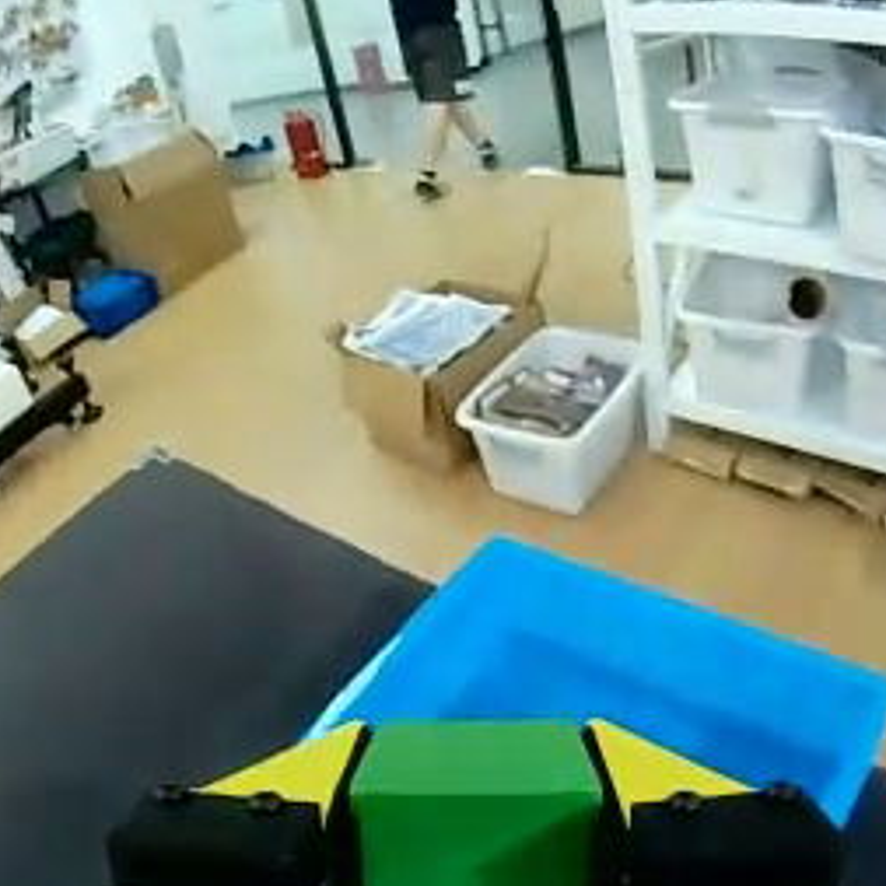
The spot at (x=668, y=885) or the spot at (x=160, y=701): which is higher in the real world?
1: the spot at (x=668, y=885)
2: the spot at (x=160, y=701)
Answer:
1
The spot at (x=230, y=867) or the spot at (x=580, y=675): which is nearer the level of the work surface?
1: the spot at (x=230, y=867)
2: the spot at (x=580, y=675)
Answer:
2
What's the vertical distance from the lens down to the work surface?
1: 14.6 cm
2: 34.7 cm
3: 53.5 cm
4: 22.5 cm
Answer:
2
